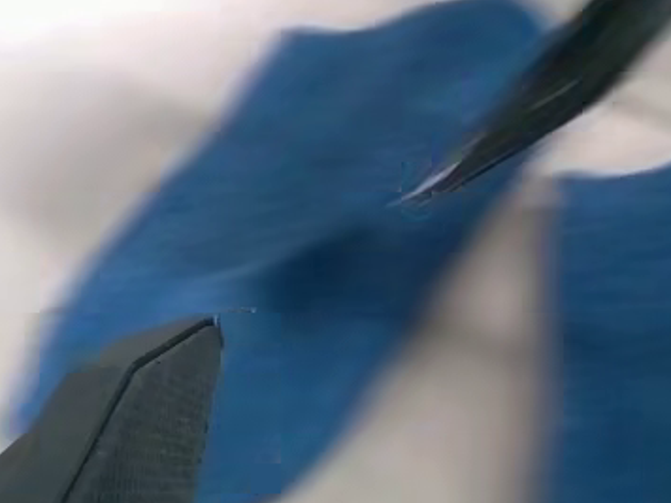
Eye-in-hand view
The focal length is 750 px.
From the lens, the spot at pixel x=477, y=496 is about 13.1cm away.
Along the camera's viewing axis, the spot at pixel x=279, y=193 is 18.5cm out.
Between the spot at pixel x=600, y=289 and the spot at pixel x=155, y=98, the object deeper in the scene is the spot at pixel x=155, y=98.
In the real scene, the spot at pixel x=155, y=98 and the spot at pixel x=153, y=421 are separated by 14.7cm, point to point.
